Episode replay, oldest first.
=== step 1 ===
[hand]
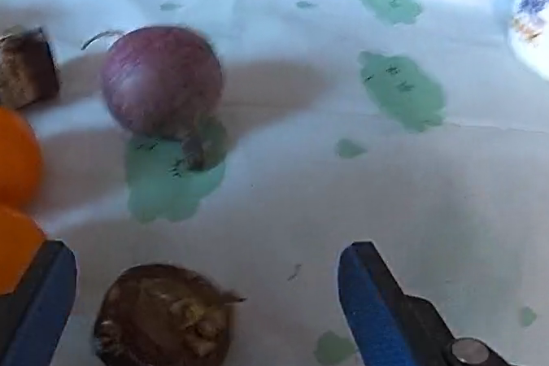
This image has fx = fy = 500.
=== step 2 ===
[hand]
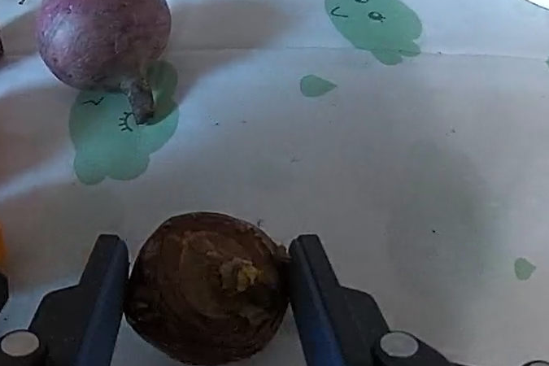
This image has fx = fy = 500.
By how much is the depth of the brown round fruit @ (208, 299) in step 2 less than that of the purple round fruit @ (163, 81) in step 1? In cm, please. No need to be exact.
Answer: 8
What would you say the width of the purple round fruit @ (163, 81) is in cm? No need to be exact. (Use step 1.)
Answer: 5
